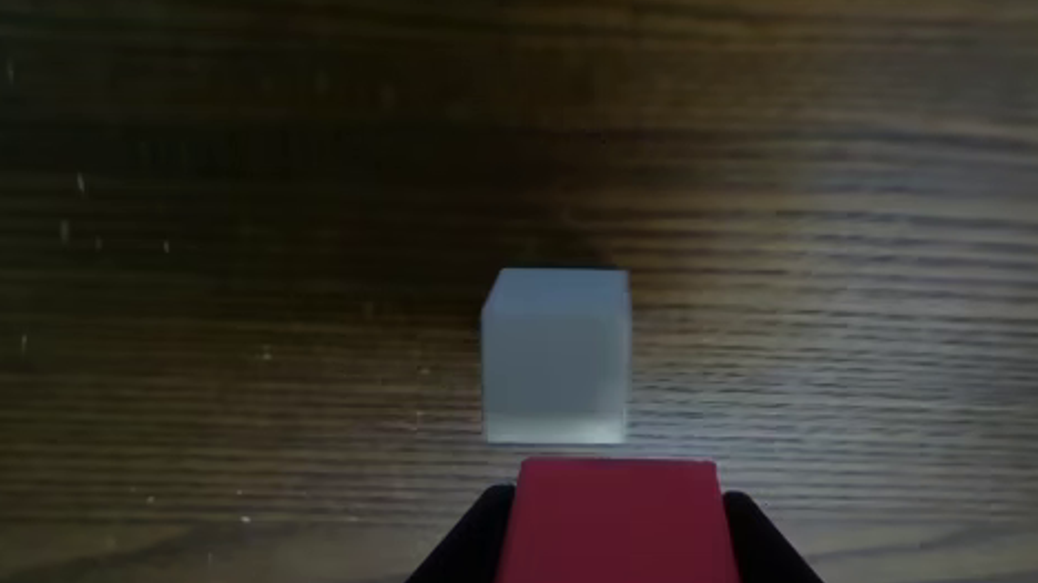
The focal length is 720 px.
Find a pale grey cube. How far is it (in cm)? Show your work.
Location: (557, 318)
Endpoints: (482, 355), (631, 355)
Apparent size = 631 - 482 = 149 px
Real size: about 2.5 cm
Distance = focal length * real size / apparent size = 720 * 2.5 / 149 = 12.1 cm
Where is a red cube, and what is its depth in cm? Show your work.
Location: (615, 577)
Endpoints: (500, 561), (733, 561)
Apparent size = 733 - 500 = 233 px
Real size: about 2.4 cm
Distance = focal length * real size / apparent size = 720 * 2.4 / 233 = 7.4 cm
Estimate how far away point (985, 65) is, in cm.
14.0
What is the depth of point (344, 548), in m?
0.17
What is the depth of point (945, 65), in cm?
14.0
